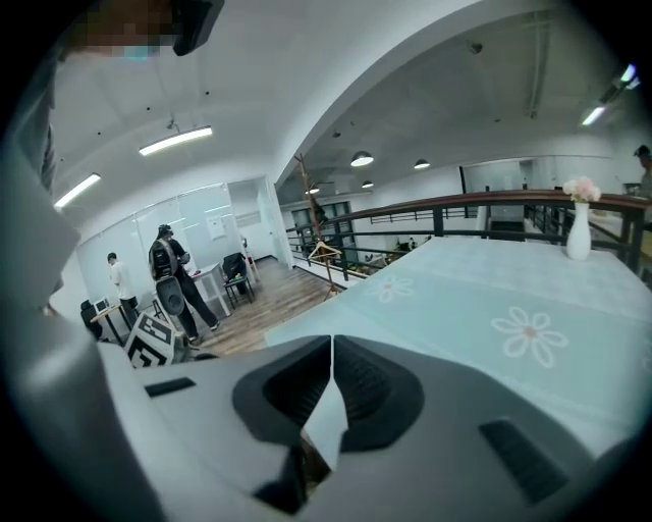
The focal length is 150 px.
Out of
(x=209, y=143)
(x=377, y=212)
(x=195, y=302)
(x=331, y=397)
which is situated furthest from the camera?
(x=209, y=143)

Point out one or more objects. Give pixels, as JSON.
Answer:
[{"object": "white vase", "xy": [580, 230]}]

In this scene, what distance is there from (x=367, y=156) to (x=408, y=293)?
3.530m

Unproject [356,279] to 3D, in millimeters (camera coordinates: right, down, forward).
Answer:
(338, 280, 2109)

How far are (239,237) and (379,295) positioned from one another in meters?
3.414

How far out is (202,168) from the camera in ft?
7.750

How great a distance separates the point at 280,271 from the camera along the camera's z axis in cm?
376.5

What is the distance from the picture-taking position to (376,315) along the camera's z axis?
1.124ft

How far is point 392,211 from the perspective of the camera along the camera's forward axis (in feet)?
3.928

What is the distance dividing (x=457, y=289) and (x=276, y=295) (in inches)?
100.25

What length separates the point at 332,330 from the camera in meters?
0.328

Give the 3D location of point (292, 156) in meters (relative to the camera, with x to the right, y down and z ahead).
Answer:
(-0.631, -1.682, 2.209)

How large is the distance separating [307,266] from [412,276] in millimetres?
3014

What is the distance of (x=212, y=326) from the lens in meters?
1.752

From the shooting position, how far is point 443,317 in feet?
0.882

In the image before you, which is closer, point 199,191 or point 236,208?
point 199,191

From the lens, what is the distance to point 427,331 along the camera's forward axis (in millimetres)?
252

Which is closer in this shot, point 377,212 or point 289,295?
point 377,212
